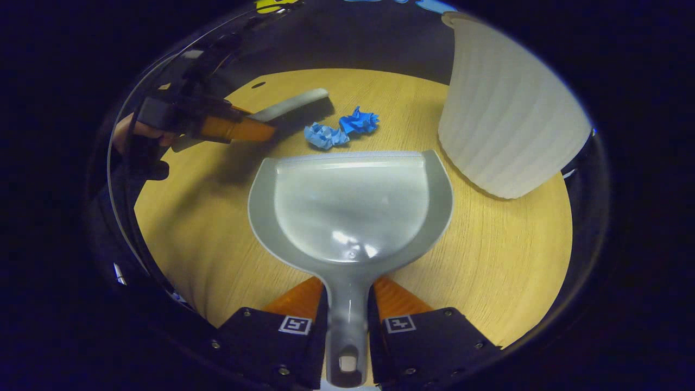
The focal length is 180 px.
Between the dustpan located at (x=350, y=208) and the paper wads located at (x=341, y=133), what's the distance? 11.0 cm
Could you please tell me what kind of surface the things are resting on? A light wood-grain tabletop.
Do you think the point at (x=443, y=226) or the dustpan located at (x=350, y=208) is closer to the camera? the point at (x=443, y=226)
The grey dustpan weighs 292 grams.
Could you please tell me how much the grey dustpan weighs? The grey dustpan weighs 292 grams.
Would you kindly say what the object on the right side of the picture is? It is a whitish, ribbed container that looks like a bin.
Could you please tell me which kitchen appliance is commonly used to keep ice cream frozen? A freezer.
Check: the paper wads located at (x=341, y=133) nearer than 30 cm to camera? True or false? true
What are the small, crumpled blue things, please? Crumpled wads, apparently paper.
